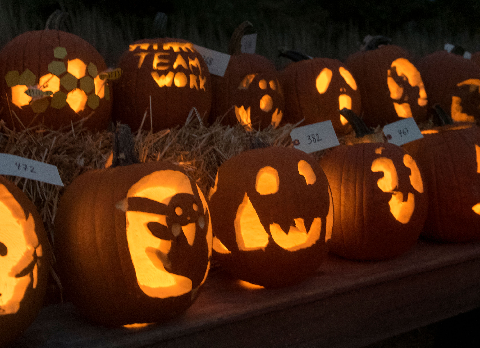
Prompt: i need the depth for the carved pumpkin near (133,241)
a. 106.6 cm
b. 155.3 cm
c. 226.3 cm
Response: a

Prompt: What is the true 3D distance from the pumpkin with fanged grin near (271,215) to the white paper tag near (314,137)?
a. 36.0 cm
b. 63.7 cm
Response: a

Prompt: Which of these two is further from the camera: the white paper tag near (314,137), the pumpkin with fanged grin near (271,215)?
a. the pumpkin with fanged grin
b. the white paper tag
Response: b

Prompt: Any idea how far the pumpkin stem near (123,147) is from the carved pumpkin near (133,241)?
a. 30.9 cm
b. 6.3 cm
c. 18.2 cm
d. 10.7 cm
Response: c

